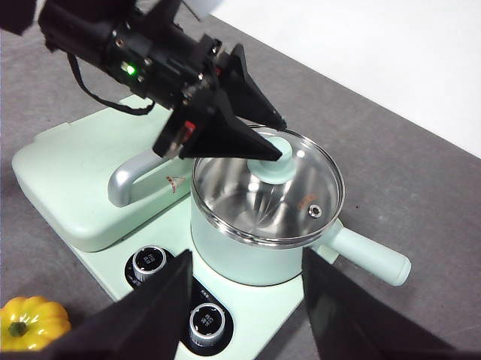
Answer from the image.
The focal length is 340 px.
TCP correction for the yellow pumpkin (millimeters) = left by 197 and down by 164
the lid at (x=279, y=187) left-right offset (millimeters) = right by 32
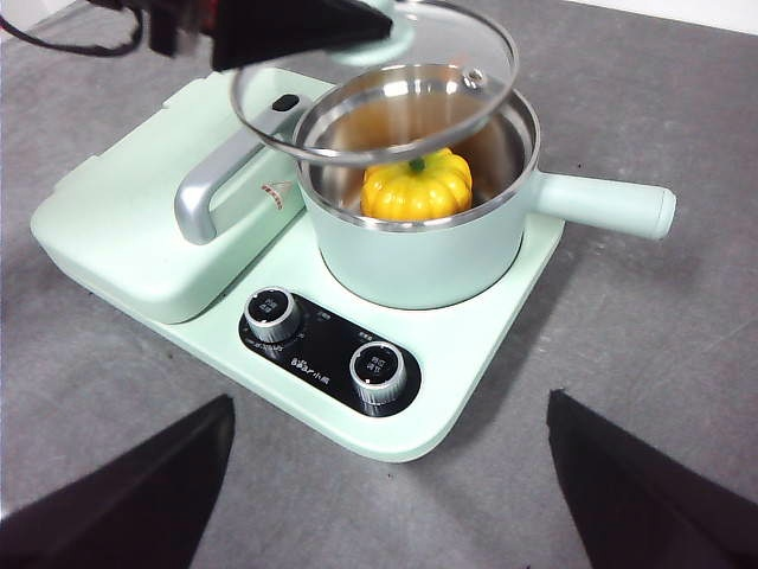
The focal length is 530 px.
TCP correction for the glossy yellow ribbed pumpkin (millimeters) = right by 28 and up by 3
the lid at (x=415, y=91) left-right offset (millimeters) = right by 19
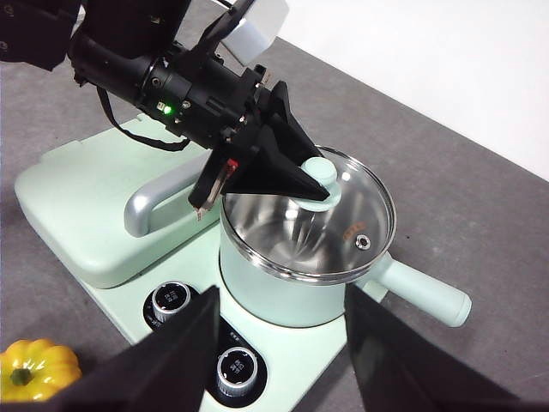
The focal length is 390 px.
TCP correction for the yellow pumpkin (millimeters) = left by 197 and down by 165
